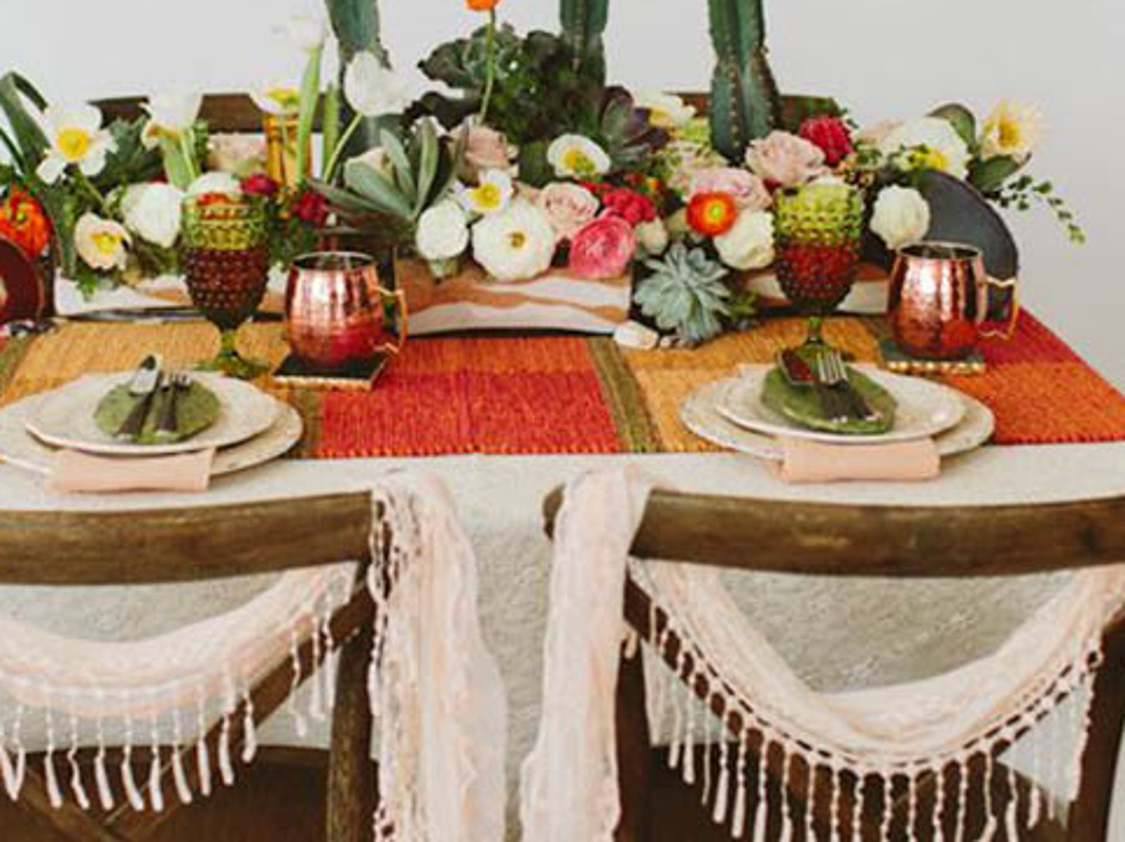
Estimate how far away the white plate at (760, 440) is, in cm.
175.1
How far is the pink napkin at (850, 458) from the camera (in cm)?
166.7
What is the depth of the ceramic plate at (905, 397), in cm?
177.4
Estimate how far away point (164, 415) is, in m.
1.711
